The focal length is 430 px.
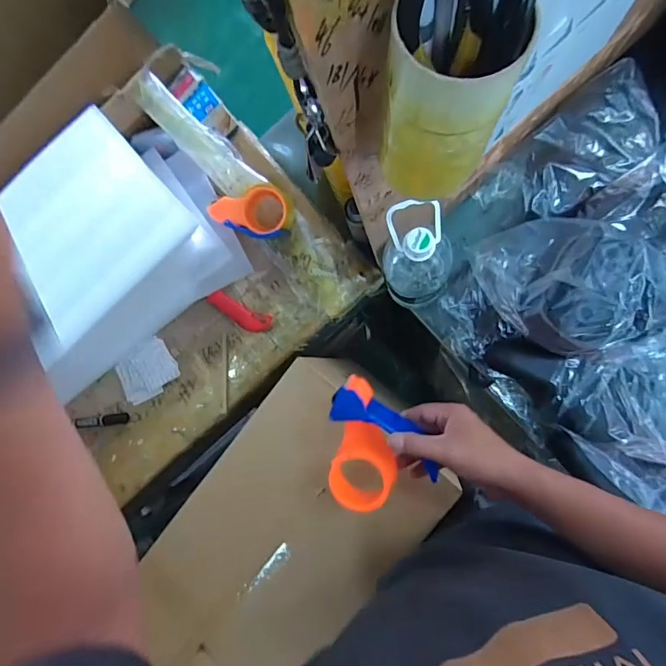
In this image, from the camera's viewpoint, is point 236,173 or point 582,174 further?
point 236,173

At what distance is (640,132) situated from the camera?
68.2 cm

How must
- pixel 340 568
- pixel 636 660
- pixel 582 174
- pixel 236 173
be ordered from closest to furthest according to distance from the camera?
pixel 636 660 < pixel 340 568 < pixel 582 174 < pixel 236 173

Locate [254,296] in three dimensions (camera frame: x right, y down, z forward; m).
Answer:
(-0.147, -0.069, 0.799)

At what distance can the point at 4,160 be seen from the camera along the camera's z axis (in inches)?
27.65

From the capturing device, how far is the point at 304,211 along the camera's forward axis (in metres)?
0.773

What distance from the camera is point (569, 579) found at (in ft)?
1.017

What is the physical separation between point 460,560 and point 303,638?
1.161 ft

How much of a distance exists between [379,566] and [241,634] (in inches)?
9.65

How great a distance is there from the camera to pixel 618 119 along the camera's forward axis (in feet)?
2.277

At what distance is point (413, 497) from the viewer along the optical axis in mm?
587

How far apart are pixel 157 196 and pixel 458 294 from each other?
51.4 cm

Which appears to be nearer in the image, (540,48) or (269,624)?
(540,48)

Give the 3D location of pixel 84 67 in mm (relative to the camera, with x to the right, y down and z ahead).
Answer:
(-411, -441, 706)

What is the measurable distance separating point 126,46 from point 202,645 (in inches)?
38.18

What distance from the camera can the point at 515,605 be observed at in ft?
0.976

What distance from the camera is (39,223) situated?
642 millimetres

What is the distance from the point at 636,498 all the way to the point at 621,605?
44.3 centimetres

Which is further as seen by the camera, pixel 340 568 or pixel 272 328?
pixel 272 328

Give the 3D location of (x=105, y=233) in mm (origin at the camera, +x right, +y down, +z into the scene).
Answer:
(-342, -149, 642)

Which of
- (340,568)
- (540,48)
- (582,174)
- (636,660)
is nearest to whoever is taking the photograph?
(636,660)

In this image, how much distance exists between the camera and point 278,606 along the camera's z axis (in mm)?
626
